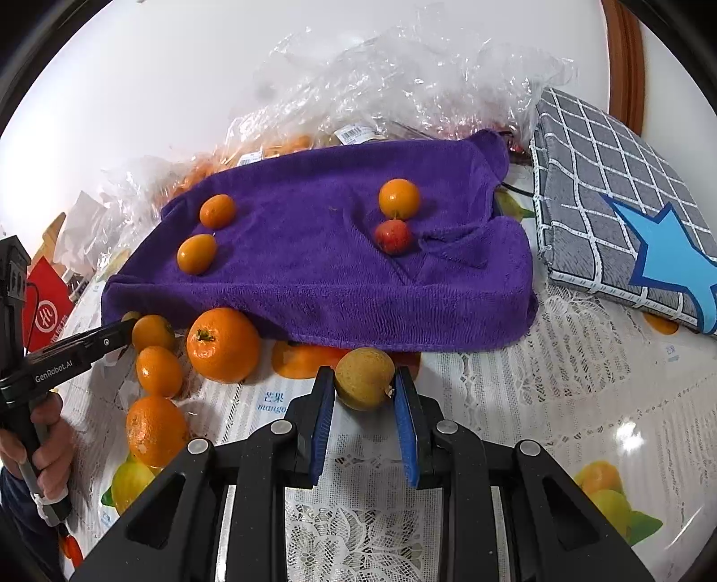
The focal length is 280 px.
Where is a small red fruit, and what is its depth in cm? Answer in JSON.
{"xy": [392, 235], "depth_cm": 16.6}
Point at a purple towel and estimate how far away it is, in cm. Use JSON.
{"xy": [300, 263], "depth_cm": 19.2}
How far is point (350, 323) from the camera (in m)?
0.13
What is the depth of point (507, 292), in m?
0.10
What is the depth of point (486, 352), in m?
0.13
